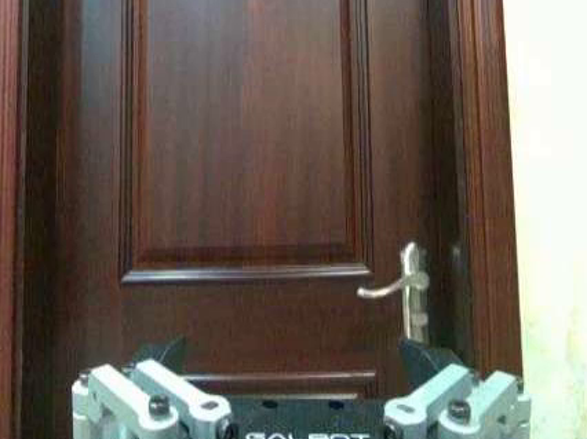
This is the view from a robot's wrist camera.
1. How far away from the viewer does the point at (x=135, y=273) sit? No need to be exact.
It's about 79 cm away.
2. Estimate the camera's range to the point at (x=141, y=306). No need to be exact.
The point at (x=141, y=306) sits about 79 cm away.
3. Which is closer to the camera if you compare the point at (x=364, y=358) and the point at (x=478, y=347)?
The point at (x=478, y=347).
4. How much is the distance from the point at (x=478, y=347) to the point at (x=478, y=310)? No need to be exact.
4 cm
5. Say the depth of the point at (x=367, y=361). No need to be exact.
The point at (x=367, y=361) sits about 80 cm away.
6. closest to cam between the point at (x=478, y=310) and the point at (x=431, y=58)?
The point at (x=478, y=310), I think.
